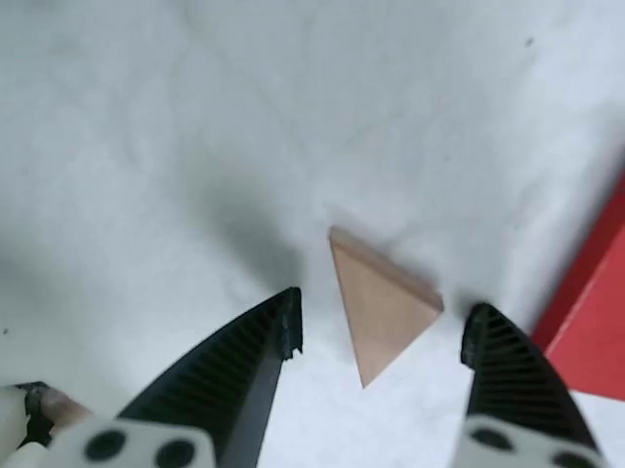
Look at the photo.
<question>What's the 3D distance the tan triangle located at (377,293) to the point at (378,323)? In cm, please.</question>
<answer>1.0 cm.</answer>
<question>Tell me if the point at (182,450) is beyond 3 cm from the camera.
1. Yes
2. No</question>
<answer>1</answer>
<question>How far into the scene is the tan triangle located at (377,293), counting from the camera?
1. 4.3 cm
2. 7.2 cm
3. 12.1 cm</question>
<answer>3</answer>
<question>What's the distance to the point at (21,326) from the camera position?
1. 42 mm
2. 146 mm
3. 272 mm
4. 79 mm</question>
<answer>2</answer>
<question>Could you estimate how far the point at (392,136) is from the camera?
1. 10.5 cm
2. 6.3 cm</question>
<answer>1</answer>
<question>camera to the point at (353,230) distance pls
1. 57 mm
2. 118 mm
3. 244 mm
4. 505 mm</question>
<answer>2</answer>
